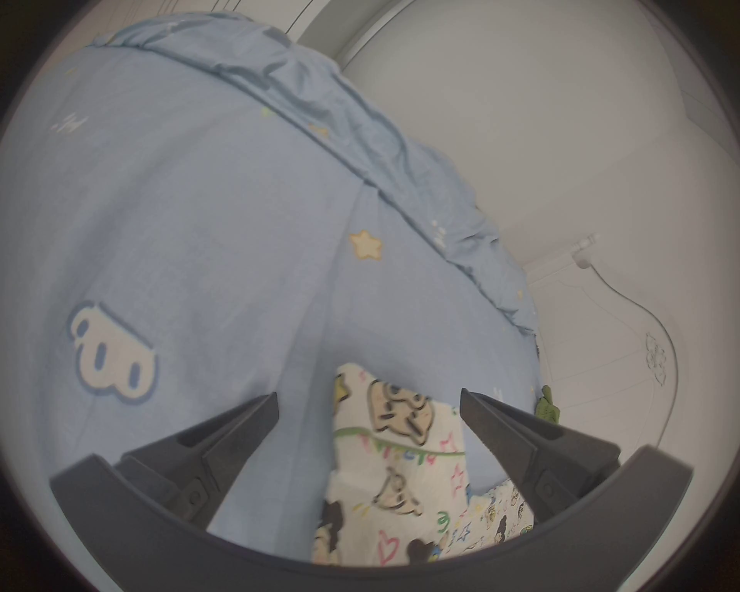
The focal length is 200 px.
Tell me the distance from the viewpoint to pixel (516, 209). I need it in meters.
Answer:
1.21
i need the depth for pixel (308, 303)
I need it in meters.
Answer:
0.12
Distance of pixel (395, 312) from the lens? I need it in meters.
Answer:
0.17
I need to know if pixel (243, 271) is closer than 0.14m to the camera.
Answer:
Yes.
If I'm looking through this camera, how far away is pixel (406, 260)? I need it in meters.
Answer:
0.22
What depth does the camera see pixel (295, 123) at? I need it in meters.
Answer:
0.19
